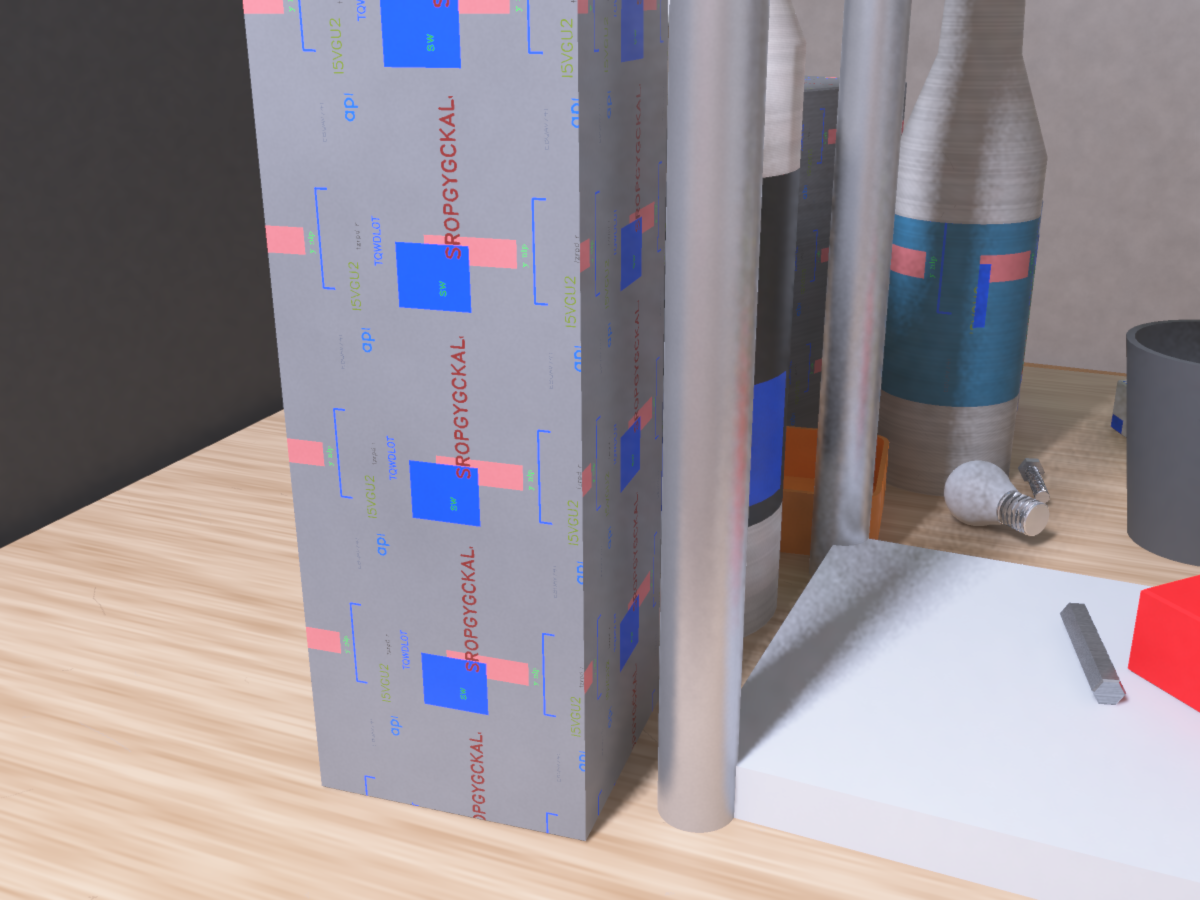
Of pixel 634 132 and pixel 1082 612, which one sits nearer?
pixel 634 132

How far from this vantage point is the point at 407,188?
261 millimetres

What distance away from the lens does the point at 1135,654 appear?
0.349 meters

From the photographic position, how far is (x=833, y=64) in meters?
3.264

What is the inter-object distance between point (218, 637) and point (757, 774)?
194 millimetres

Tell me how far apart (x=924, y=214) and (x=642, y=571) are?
229 mm

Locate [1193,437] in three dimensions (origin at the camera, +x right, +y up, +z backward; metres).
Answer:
(0.211, 0.004, -0.433)

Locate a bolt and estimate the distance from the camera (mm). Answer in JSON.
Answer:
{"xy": [1034, 478], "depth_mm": 515}

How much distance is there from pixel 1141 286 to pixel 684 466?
125.30 inches

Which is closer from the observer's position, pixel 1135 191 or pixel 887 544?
pixel 887 544

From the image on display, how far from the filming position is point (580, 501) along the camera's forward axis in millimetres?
274

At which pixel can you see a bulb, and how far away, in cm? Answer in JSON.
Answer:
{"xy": [992, 499], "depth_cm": 46.9}

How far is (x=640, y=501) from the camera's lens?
322mm

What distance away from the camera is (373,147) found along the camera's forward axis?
0.260m

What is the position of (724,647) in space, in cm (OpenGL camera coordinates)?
(3.0, -4.7, -29.2)

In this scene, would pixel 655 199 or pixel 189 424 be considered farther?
pixel 189 424

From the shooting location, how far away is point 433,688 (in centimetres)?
30.4

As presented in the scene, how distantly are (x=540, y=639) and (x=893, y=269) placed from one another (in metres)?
0.280

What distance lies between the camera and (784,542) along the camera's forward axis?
0.463 metres
